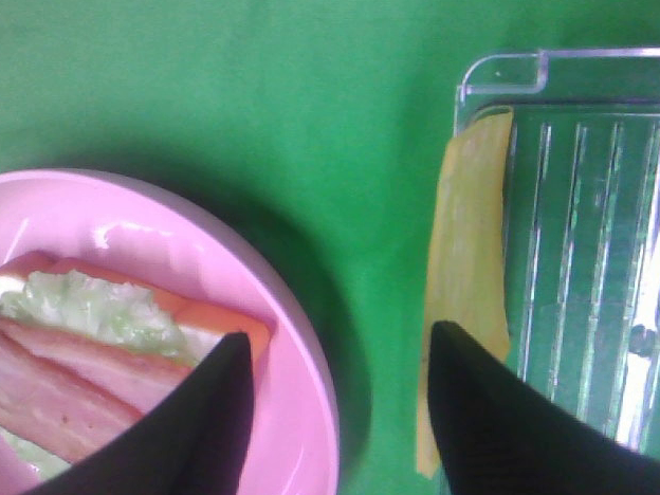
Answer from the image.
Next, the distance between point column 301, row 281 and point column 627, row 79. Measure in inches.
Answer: Approximately 5.4 inches.
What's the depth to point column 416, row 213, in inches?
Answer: Approximately 7.8 inches.
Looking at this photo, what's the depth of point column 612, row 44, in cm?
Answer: Approximately 16.7 centimetres.
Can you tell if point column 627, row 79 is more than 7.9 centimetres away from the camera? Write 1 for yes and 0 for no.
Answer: 1
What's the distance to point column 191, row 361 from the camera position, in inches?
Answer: Approximately 8.0 inches.
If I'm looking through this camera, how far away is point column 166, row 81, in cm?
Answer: Approximately 20.8 centimetres.
